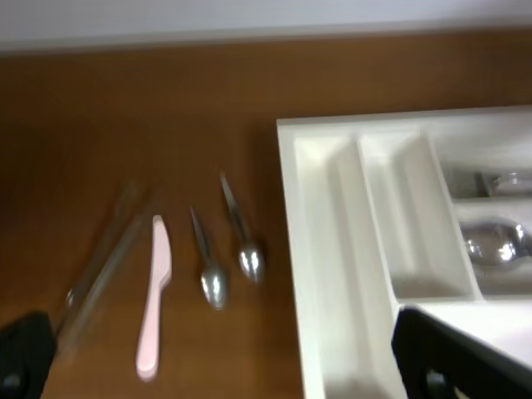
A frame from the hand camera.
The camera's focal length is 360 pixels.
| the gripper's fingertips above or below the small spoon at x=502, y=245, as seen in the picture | Below |
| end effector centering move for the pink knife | Left 8 cm, down 25 cm |
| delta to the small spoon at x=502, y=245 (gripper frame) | Right 31 cm, down 15 cm, forward 27 cm |
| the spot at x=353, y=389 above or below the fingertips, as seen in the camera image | Below |
